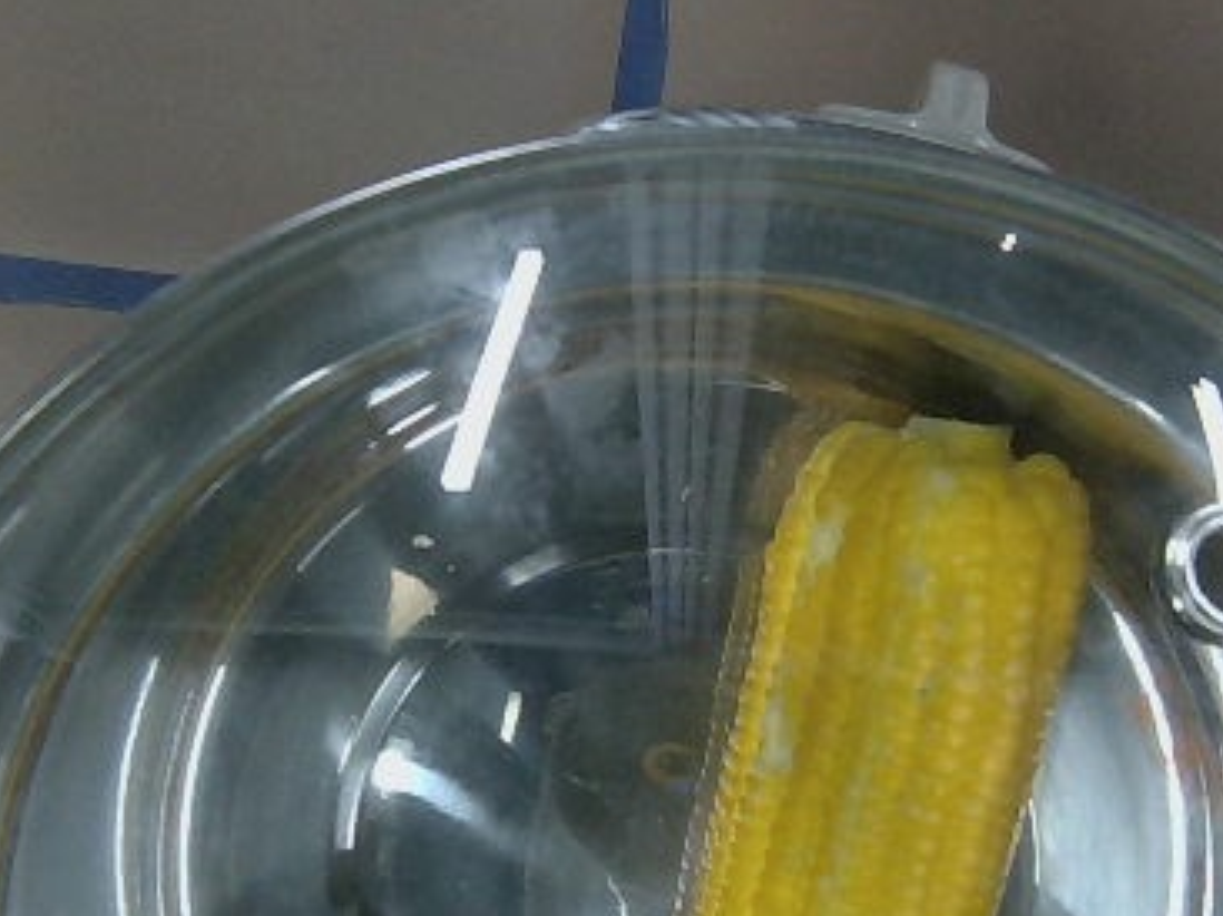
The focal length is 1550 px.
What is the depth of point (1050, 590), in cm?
23.9
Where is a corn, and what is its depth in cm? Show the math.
Position in the image: (927, 556)
Edge pixels: (748, 660), (1040, 742)
Size in pixels = sqrt((1040 - 748)^2 + (742 - 660)^2) = 303 px
Real size ≈ 4.8 cm
Distance = focal length * real size / size in pixels = 1550 * 4.8 / 303 = 24.6 cm
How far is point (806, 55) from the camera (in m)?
0.317
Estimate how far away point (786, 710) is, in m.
0.247
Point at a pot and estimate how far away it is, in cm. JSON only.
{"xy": [245, 743], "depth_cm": 27.0}
